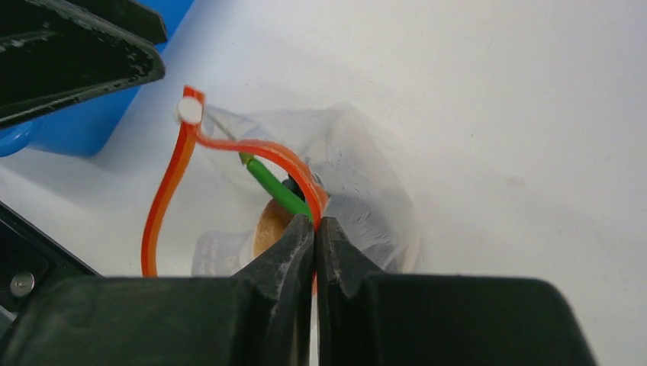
Of the two, the surface at (19, 112) and the surface at (555, 197), which one is farther back?
The surface at (555, 197).
I'd like the distance from the camera to the surface at (369, 201).
Roughly 0.388 m.
How far would I have to move to get from the surface at (369, 201) to the surface at (200, 199) in a straight line?
Roughly 0.208 m.
Tell me the distance between the camera and the surface at (307, 139).
Roughly 0.417 m.
What depth would a depth sensor at the camera report for the surface at (439, 268)?
Roughly 0.368 m.
